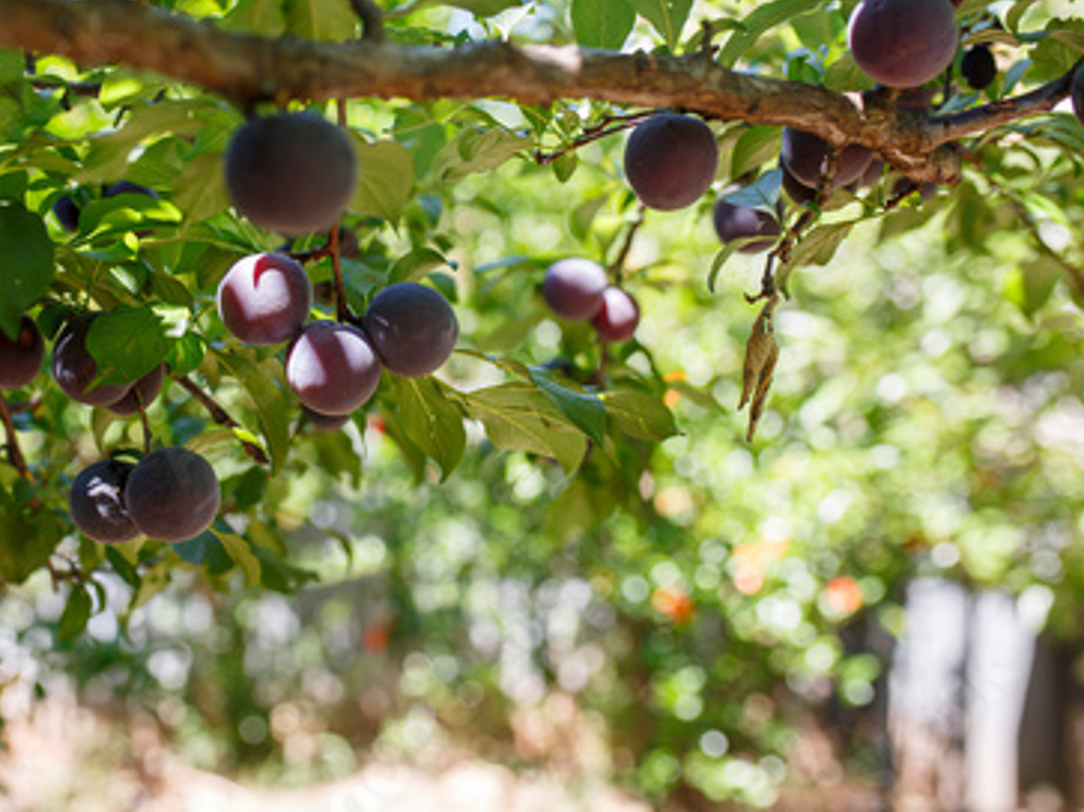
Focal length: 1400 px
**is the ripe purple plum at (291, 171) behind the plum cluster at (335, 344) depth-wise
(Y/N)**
N.

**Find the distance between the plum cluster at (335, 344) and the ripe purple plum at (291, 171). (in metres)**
Approximately 0.149 m.

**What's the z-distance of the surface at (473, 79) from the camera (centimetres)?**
Approximately 45.5 cm.

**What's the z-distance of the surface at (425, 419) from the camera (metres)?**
Approximately 0.657 m.

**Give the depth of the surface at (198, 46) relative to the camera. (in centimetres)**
Approximately 40.9 cm.

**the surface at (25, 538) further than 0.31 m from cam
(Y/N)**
Y.

